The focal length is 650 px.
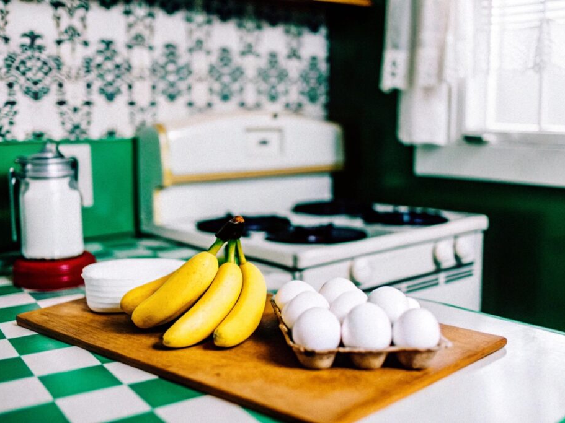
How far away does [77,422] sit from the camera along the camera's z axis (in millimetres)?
738

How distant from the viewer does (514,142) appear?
2021 mm

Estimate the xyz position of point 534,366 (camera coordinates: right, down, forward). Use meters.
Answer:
(0.35, 0.22, 0.89)

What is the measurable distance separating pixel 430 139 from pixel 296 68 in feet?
1.99

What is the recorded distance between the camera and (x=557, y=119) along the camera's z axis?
1947mm

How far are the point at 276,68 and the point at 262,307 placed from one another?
1509 mm

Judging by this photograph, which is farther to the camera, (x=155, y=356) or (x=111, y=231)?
(x=111, y=231)

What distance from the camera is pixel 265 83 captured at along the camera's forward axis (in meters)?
2.33

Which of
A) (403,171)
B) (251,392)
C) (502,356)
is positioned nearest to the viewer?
(251,392)

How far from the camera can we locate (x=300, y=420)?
2.35 feet

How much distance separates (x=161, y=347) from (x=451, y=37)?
1459 mm

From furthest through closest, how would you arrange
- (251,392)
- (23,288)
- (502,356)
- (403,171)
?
1. (403,171)
2. (23,288)
3. (502,356)
4. (251,392)

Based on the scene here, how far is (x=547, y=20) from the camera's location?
5.82ft

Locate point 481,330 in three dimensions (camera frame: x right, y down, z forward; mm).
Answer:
(325, 194, 1049)

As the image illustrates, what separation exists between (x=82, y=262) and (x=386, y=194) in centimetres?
130

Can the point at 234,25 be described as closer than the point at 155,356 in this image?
No

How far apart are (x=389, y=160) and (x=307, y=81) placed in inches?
17.3

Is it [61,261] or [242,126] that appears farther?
[242,126]

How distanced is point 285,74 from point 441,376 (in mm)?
1710

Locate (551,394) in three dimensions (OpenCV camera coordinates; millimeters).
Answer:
(335, 228, 798)

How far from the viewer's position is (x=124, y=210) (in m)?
1.96

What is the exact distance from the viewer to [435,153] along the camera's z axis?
2211mm

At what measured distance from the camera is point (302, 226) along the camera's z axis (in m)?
1.80
